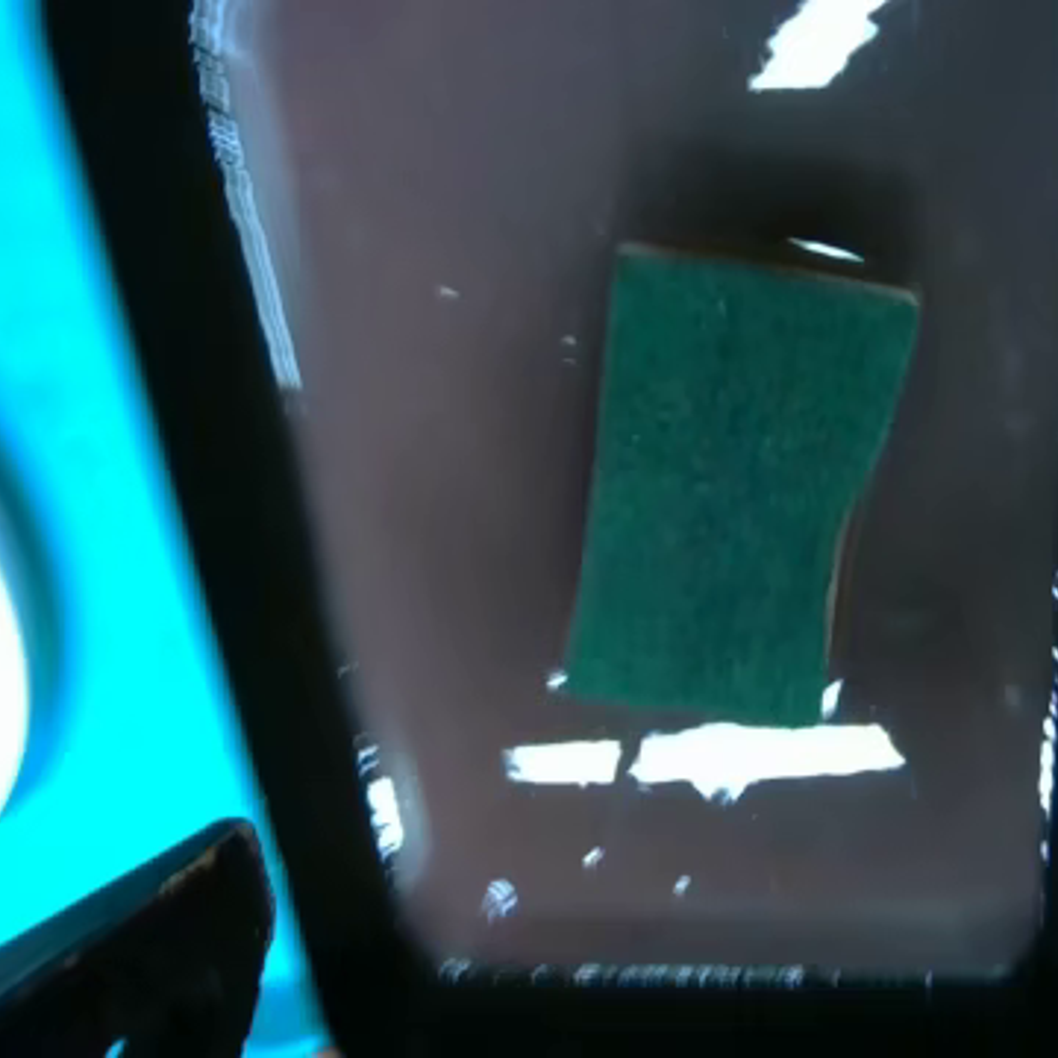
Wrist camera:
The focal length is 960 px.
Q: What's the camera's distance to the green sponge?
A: 17.8cm.
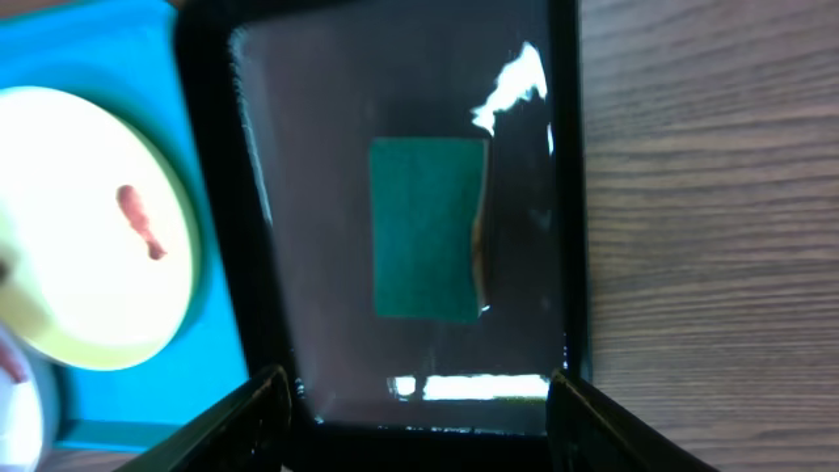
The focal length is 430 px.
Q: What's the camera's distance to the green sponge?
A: 20.4cm.
